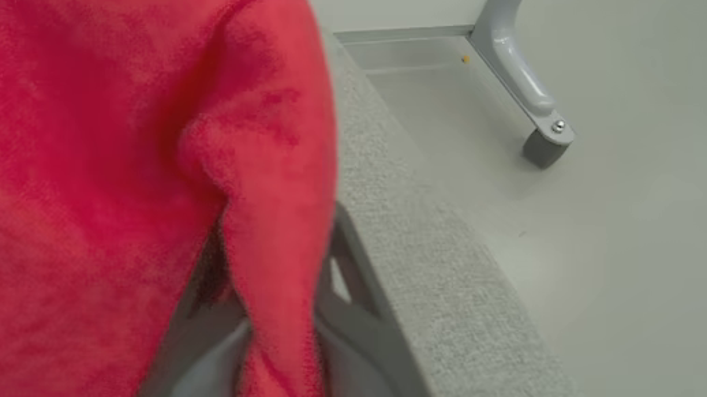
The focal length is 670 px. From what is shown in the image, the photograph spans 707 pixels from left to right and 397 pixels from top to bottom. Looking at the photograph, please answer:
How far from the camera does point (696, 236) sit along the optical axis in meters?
0.84

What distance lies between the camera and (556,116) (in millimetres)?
843

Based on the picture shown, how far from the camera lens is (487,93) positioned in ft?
3.05

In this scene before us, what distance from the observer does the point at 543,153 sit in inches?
32.98

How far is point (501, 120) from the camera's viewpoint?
90.2 cm

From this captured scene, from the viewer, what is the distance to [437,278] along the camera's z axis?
237mm

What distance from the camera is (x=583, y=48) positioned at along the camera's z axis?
1.03 metres

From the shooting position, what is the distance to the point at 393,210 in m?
0.25
